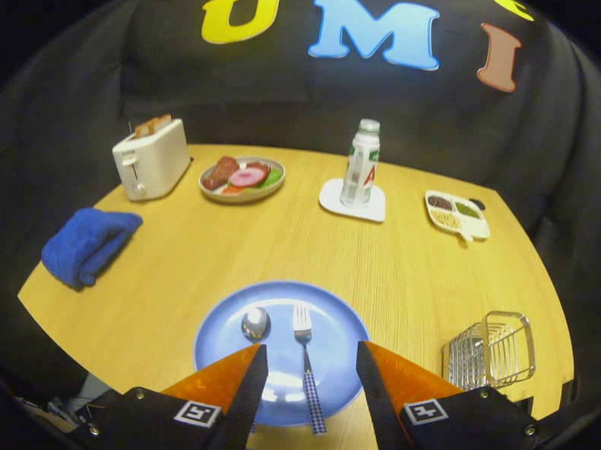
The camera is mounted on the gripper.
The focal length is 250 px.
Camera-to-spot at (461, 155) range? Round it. The depth is 62 cm.
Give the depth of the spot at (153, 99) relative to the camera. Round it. 70 cm from the camera.
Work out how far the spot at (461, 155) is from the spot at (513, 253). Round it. It's about 38 cm.
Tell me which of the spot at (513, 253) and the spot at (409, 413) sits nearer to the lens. The spot at (409, 413) sits closer.
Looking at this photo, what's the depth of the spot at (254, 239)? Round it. Looks like 42 cm.
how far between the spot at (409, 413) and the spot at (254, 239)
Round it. Somewhere around 39 cm.
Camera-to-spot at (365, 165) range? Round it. It's roughly 44 cm from the lens.
